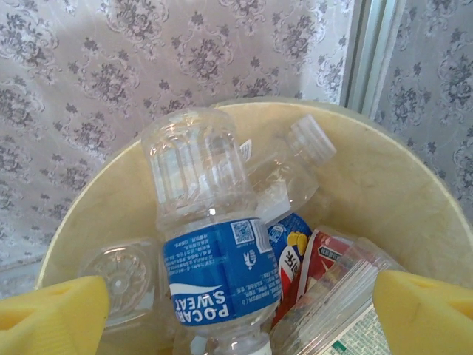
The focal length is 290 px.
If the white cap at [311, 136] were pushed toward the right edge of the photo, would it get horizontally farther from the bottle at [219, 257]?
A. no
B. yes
B
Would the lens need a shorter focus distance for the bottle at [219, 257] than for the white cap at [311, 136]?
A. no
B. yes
B
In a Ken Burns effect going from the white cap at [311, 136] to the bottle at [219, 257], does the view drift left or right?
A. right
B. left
B
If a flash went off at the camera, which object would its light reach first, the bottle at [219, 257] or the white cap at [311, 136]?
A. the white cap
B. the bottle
B
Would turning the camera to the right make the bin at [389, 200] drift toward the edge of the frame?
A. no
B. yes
A
